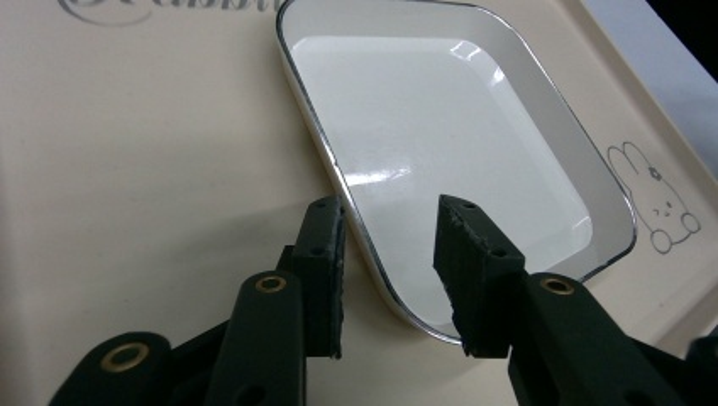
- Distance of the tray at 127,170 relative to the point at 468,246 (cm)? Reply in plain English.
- The distance separating the point at 468,246 and the tray at 127,170 is roughly 10.7cm.
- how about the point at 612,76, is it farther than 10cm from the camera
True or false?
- True.
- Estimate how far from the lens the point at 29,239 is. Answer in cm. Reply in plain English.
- The point at 29,239 has a depth from the camera of 9.9cm.
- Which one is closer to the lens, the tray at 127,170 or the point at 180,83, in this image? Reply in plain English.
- Comparing the tray at 127,170 and the point at 180,83, the smaller distance from the camera belongs to the tray at 127,170.
